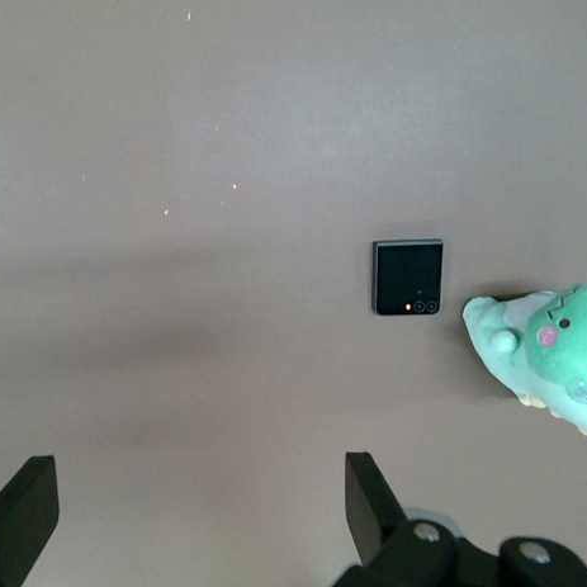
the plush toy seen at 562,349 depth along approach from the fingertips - 0.235 m
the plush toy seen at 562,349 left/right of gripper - Right
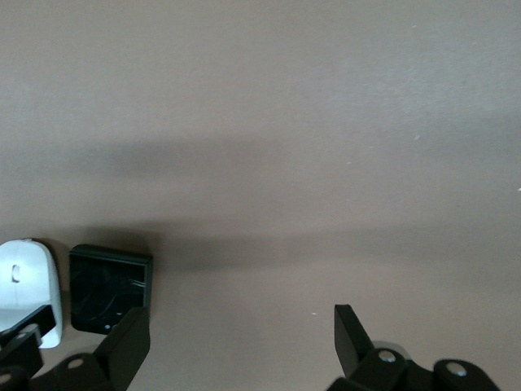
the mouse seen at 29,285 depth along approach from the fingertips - 0.116 m
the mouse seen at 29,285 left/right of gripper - Left
